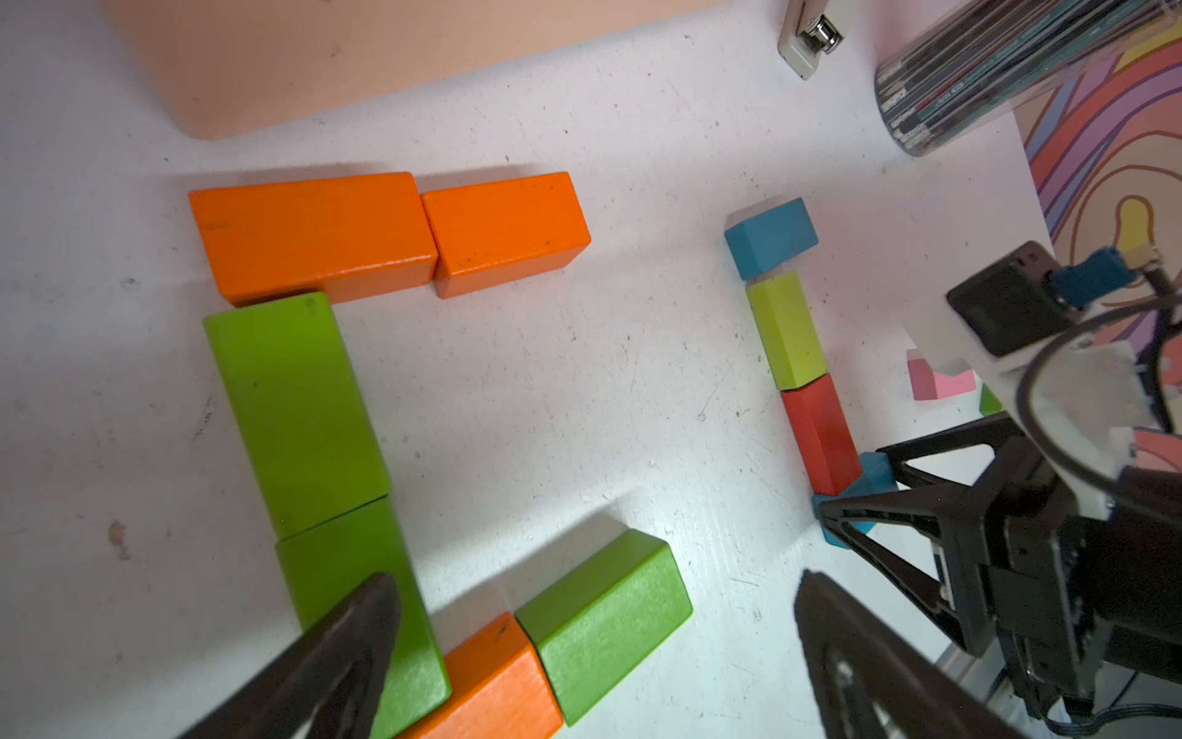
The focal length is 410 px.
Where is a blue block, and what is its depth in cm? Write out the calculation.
Pixel: (773, 234)
Endpoints: (760, 213), (782, 262)
Span in the image = sqrt((782 - 760)^2 + (262 - 213)^2) = 54 px
True span: about 2.9 cm
Depth = focal length * true span / span in the image = 410 * 2.9 / 54 = 22.0 cm
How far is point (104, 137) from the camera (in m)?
0.124
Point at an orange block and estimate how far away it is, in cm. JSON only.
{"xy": [338, 237], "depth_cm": 12.4}
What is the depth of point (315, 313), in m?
0.119
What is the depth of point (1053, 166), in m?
0.487
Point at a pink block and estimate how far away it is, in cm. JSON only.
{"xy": [933, 386], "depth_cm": 29.4}
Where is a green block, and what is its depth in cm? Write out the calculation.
Pixel: (609, 611)
Endpoints: (544, 668), (678, 571)
Span in the image = sqrt((678 - 544)^2 + (668 - 571)^2) = 165 px
True span: about 5.8 cm
Depth = focal length * true span / span in the image = 410 * 5.8 / 165 = 14.4 cm
